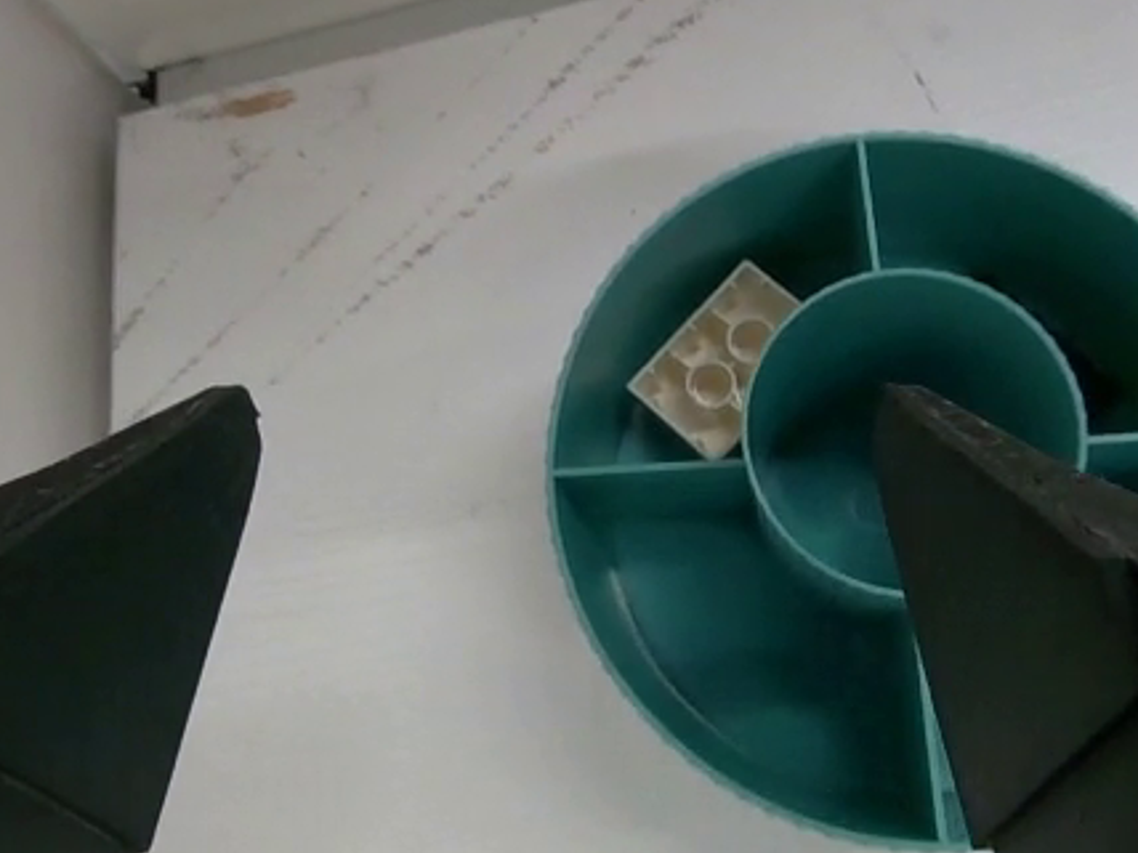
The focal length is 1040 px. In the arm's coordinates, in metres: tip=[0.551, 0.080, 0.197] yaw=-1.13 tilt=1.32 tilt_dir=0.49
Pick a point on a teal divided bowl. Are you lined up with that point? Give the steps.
Teal divided bowl: at (777, 708)
Going straight down, the gripper lands at: (676, 574)
Error right in the image ≈ 0.025 m
Error up in the image ≈ -0.035 m
Image right, in the arm's axes = (cos(yaw), sin(yaw)) = (cos(-1.13), sin(-1.13)) = (0.427, -0.904)
Image up, in the arm's axes = (-sin(yaw), cos(yaw)) = (0.904, 0.427)
Move = error right * image right + error up * image up = 0.025 * (0.427, -0.904) + (-0.035) * (0.904, 0.427) = (-0.021, -0.038) m
New position = tip + move = (0.551, 0.080) + (-0.021, -0.038) = (0.530, 0.042) m
Length of the move = sqrt((-0.021)^2 + (-0.038)^2) = 0.043 m
Lined up (within 0.02 m)? 0.043 >= 0.02, so no
